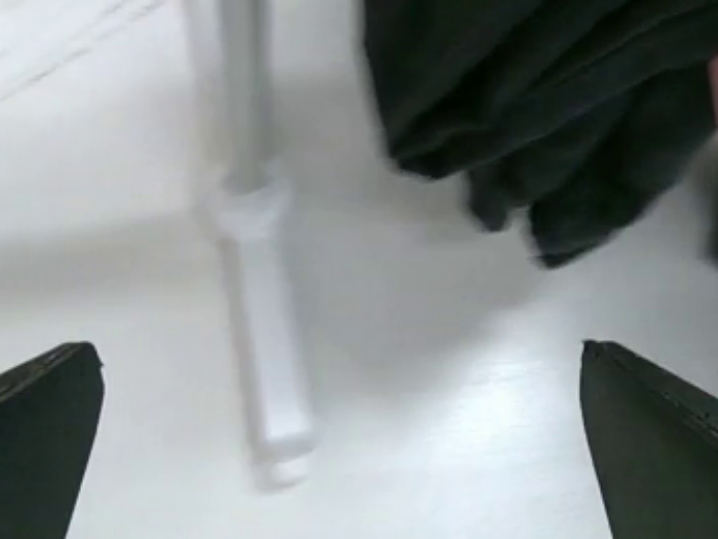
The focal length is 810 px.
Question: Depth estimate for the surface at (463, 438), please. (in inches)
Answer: Roughly 20.5 in.

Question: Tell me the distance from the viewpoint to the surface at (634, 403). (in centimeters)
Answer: Roughly 12.1 cm.

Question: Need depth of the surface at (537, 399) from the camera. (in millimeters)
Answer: Roughly 534 mm.

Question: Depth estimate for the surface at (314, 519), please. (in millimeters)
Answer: Roughly 498 mm.

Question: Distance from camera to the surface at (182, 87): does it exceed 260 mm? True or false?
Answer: True.

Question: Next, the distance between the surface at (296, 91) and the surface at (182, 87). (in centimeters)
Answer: Roughly 8.2 cm.

